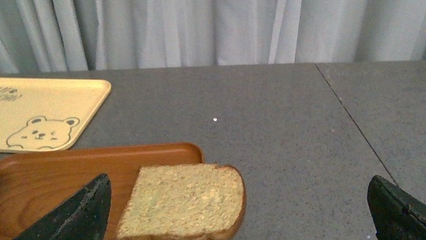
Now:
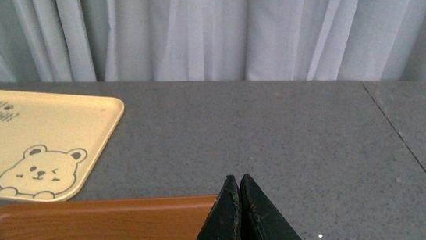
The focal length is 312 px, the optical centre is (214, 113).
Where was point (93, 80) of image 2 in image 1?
[85, 69]
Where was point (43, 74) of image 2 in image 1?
[42, 66]
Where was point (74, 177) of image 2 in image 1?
[69, 137]
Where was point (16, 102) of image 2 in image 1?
[19, 86]
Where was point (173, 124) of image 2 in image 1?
[152, 99]
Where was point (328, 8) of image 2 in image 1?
[278, 0]
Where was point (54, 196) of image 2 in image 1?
[52, 149]
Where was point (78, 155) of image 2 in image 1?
[72, 121]
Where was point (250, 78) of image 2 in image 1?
[220, 63]
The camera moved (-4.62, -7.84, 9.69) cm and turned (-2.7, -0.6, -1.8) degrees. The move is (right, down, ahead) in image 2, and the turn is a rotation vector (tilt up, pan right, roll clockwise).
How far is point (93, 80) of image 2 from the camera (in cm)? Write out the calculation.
Same point in image 1: (85, 69)
Lens distortion: small
Without the rotation = (85, 69) rotated by (2.7, 0.6, 1.8) degrees = (89, 50)
Parallax in y = 50 - 80 = -30 px
Pixels from centre = 50 - 113 = -63 px
Depth = (focal length * move down - pixels from centre * move ahead) / parallax = (312 * (-7.84) - (-63) * 9.69) / (-30) = (-2446.08 - (-610.47)) / (-30) = -1835.61 / (-30) = 61.2 cm
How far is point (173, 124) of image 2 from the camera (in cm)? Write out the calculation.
Same point in image 1: (152, 99)
Lens distortion: small
Without the rotation = (152, 99) rotated by (2.7, 0.6, 1.8) degrees = (156, 82)
Parallax in y = 82 - 124 = -42 px
Pixels from centre = 82 - 113 = -31 px
Depth = (focal length * move down - pixels from centre * move ahead) / parallax = (312 * (-7.84) - (-31) * 9.69) / (-42) = (-2446.08 - (-300.39)) / (-42) = -2145.69 / (-42) = 51.1 cm
